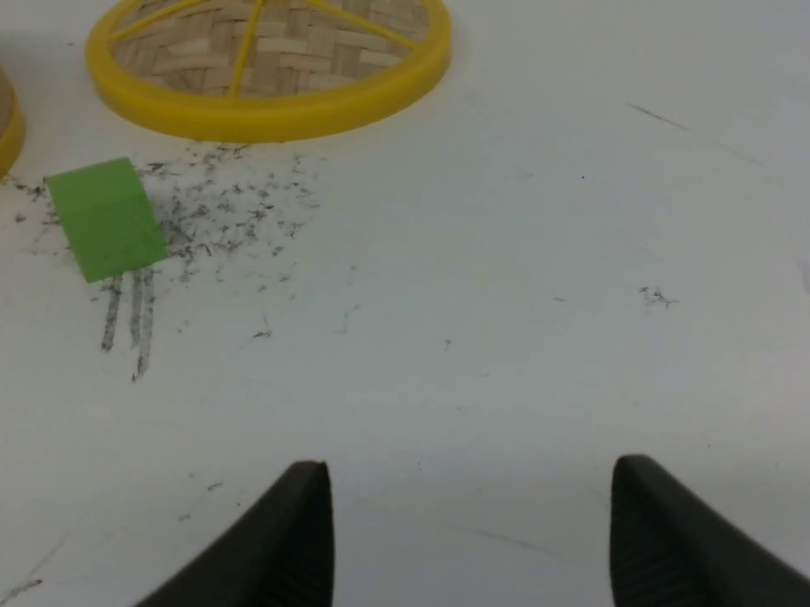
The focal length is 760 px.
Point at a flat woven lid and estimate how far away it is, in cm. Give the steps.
Position in the image: (270, 60)
Edges: (89, 71), (446, 71)
Size in the image = 446 - 89 = 357 px
Actual size ≈ 20.3 cm
Distance from the camera = focal length × actual size / size in the image = 760 × 20.3 / 357 = 43.2 cm
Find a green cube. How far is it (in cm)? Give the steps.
Position in the image: (105, 218)
Edges: (87, 167), (128, 271)
Size in the image = √((128 - 87)² + (271 - 167)²) = 112 px
Actual size ≈ 4.6 cm
Distance from the camera = focal length × actual size / size in the image = 760 × 4.6 / 112 = 31.2 cm
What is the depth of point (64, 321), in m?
0.31
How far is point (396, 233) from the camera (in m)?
0.35
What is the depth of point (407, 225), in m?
0.35
